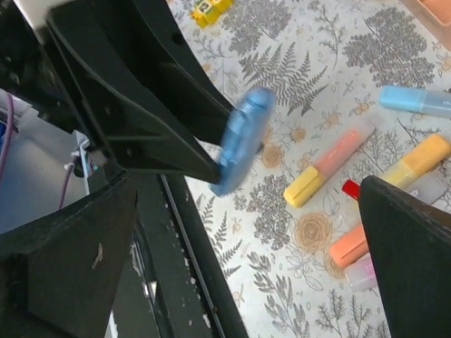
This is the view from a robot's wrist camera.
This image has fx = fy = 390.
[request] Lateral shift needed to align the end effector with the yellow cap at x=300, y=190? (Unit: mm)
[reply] 53 right
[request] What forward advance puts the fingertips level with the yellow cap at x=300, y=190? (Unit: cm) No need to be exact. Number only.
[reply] 13
